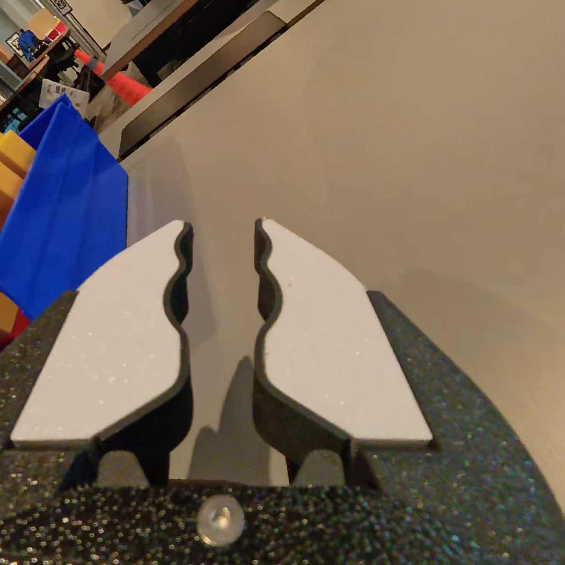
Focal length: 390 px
pixel column 539, row 114 distance from lens - 0.19 m
nearest pick (pixel column 409, row 205, pixel column 124, row 188) - pixel column 409, row 205
further back: pixel column 540, row 51 or pixel column 289, row 374 - pixel column 540, row 51
range to pixel column 361, row 147 - 0.24 m
depth reading for pixel column 501, row 92 - 0.21 m
